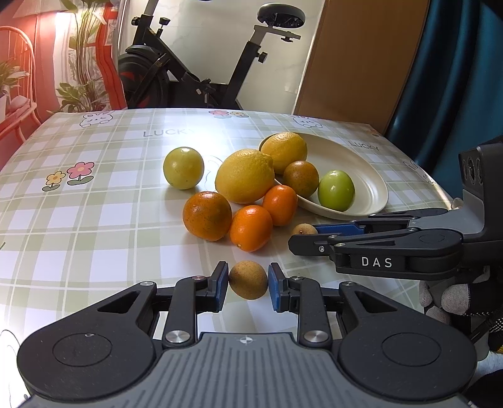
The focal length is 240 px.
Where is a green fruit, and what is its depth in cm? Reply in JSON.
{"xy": [184, 164], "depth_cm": 23.3}
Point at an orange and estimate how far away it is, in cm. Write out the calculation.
Position in the image: (250, 231)
Edges: (244, 250), (258, 205)
Apparent size = √((258 − 244)² + (250 − 205)²) = 47 px
Actual size ≈ 4.1 cm
Distance from the camera = focal length × actual size / apparent size = 240 × 4.1 / 47 = 20.9 cm
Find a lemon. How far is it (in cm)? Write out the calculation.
Position in the image: (245, 176)
Edges: (216, 176), (274, 176)
Apparent size = 274 − 216 = 58 px
Actual size ≈ 5.9 cm
Distance from the camera = focal length × actual size / apparent size = 240 × 5.9 / 58 = 24.4 cm
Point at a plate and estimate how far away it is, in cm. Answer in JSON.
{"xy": [327, 155], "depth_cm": 36.7}
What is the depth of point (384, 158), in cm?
44.2
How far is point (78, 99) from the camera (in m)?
0.729
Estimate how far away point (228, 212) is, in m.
0.203
